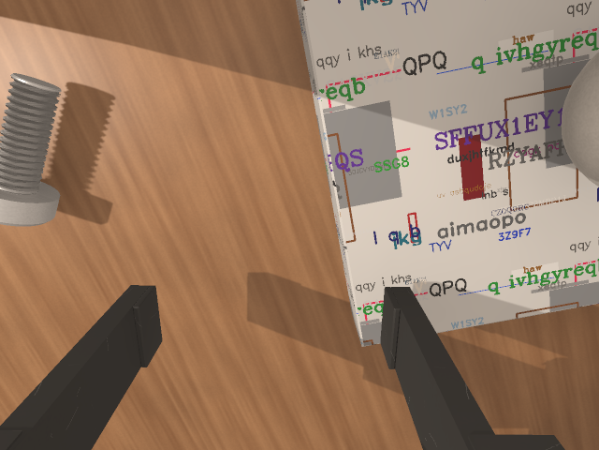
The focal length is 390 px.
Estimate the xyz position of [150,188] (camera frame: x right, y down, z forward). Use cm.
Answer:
(-6.5, -1.6, 16.7)

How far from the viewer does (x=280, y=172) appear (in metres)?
0.166

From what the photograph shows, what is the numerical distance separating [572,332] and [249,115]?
185 millimetres

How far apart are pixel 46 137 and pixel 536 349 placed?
0.238 meters

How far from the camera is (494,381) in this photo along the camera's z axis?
19.6cm

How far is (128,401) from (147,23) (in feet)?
0.576

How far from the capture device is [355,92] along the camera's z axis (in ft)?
0.428

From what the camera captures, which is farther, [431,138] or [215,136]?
[215,136]

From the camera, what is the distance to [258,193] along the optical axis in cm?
16.9

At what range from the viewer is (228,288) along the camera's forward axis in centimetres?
18.0

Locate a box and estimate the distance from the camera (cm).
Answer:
[455,154], 13.6 cm

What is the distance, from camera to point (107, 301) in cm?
18.1

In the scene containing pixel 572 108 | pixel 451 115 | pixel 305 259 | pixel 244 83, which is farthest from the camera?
pixel 305 259

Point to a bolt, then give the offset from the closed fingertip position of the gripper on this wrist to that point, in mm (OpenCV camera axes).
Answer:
(27,153), offset (-90, -59, 4)

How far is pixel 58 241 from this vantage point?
173mm

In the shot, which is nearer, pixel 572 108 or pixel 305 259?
pixel 572 108

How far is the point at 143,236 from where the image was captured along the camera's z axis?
6.81 inches

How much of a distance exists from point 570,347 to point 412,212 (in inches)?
4.87

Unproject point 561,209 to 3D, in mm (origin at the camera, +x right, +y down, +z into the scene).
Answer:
(96, -6, 142)
